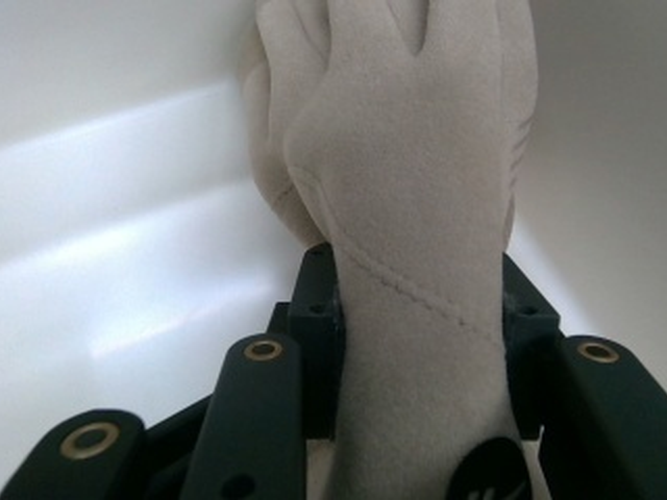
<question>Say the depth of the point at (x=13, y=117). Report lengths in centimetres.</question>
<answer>18</answer>
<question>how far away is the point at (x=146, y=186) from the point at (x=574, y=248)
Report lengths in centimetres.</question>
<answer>17</answer>
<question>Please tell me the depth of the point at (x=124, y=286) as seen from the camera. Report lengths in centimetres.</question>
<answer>17</answer>
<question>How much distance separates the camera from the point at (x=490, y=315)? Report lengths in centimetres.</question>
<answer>8</answer>
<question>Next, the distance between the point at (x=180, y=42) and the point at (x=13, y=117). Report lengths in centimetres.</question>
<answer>7</answer>
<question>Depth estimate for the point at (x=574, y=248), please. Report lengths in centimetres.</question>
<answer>17</answer>
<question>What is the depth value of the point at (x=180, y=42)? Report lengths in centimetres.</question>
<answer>19</answer>
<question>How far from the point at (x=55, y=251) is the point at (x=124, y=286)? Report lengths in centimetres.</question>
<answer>3</answer>
